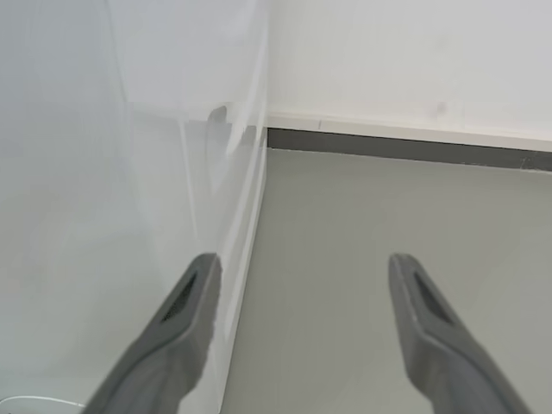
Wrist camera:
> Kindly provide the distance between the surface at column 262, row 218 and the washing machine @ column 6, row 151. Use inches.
21.5 inches.
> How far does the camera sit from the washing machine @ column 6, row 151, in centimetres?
17.1 centimetres.
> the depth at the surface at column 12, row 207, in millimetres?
190 millimetres.
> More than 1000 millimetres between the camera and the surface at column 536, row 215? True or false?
False.
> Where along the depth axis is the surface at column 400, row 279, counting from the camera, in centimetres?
10.0 centimetres.
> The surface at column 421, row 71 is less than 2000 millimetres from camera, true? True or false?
True.
